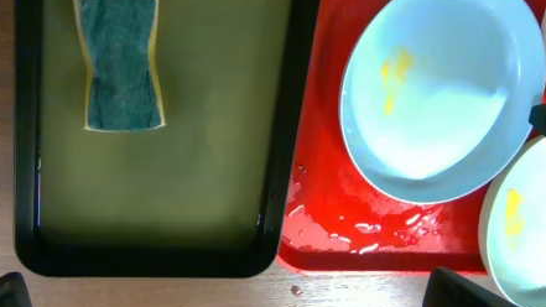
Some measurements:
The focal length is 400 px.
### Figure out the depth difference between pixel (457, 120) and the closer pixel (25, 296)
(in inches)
11.2 inches

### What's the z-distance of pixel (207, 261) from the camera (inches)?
12.8 inches

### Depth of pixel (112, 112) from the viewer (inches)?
10.2 inches

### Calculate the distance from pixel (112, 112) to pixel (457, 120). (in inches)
11.5 inches

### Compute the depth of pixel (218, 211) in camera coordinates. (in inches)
12.9 inches

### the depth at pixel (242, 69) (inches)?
12.0 inches

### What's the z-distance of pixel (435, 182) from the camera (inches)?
15.0 inches

